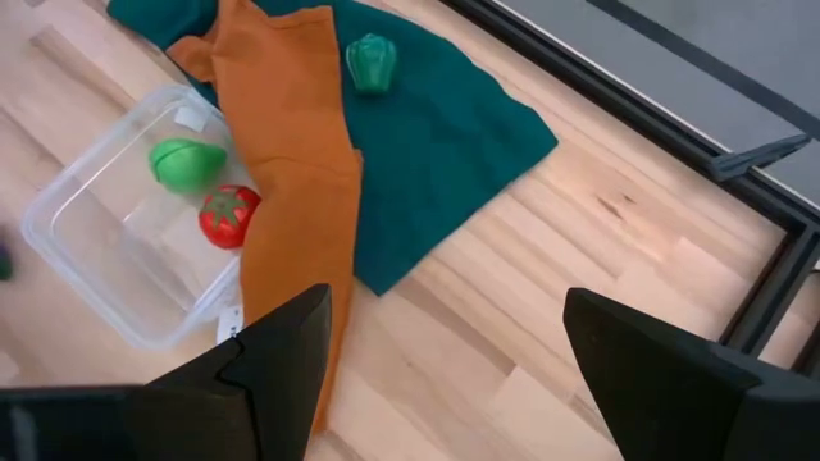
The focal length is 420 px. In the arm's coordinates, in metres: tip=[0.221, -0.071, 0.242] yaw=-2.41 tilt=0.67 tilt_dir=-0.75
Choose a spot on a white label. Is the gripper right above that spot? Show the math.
White label: at (232, 315)
Going straight down, the gripper lands at: (439, 348)
Offset right in the image ≈ -0.178 m
Offset up in the image ≈ 0.027 m
Image right, in the arm's axes = (cos(yaw), sin(yaw)) = (cos(-2.41), sin(-2.41)) = (-0.744, -0.668)
Image up, in the arm's axes = (-sin(yaw), cos(yaw)) = (0.668, -0.744)
Move = offset right * image right + offset up * image up = -0.178 * (-0.744, -0.668) + 0.027 * (0.668, -0.744) = (0.150, 0.099) m
New position = tip + move = (0.221, -0.071) + (0.150, 0.099) = (0.371, 0.028) m
Distance to move = sqrt(0.150^2 + 0.099^2) = 0.180 m
Lined up (within 0.02 m)? 0.180 >= 0.02, so no
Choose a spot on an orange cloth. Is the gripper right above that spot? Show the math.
Orange cloth: at (265, 58)
Going straight down, the gripper lands at: (439, 348)
Offset right in the image ≈ -0.159 m
Offset up in the image ≈ 0.264 m
Image right, in the arm's axes = (cos(yaw), sin(yaw)) = (cos(-2.41), sin(-2.41)) = (-0.744, -0.668)
Image up, in the arm's axes = (-sin(yaw), cos(yaw)) = (0.668, -0.744)
Move = offset right * image right + offset up * image up = -0.159 * (-0.744, -0.668) + 0.264 * (0.668, -0.744) = (0.295, -0.090) m
New position = tip + move = (0.221, -0.071) + (0.295, -0.090) = (0.516, -0.161) m
Distance to move = sqrt(0.295^2 + (-0.090)^2) = 0.308 m
Lined up (within 0.02 m)? 0.308 >= 0.02, so no
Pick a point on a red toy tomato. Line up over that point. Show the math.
Red toy tomato: at (232, 204)
Going straight down, the gripper lands at: (439, 348)
Offset right in the image ≈ -0.165 m
Offset up in the image ≈ 0.109 m
Image right, in the arm's axes = (cos(yaw), sin(yaw)) = (cos(-2.41), sin(-2.41)) = (-0.744, -0.668)
Image up, in the arm's axes = (-sin(yaw), cos(yaw)) = (0.668, -0.744)
Move = offset right * image right + offset up * image up = -0.165 * (-0.744, -0.668) + 0.109 * (0.668, -0.744) = (0.196, 0.029) m
New position = tip + move = (0.221, -0.071) + (0.196, 0.029) = (0.417, -0.042) m
Distance to move = sqrt(0.196^2 + 0.029^2) = 0.198 m
Already lined up (within 0.02 m)? 0.198 >= 0.02, so no
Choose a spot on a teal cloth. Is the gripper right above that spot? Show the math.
Teal cloth: at (449, 138)
Going straight down, the gripper lands at: (439, 348)
Offset right in the image ≈ 0.013 m
Offset up in the image ≈ 0.193 m
Image right, in the arm's axes = (cos(yaw), sin(yaw)) = (cos(-2.41), sin(-2.41)) = (-0.744, -0.668)
Image up, in the arm's axes = (-sin(yaw), cos(yaw)) = (0.668, -0.744)
Move = offset right * image right + offset up * image up = 0.013 * (-0.744, -0.668) + 0.193 * (0.668, -0.744) = (0.119, -0.152) m
New position = tip + move = (0.221, -0.071) + (0.119, -0.152) = (0.340, -0.223) m
Distance to move = sqrt(0.119^2 + (-0.152)^2) = 0.193 m
Lined up (within 0.02 m)? 0.193 >= 0.02, so no
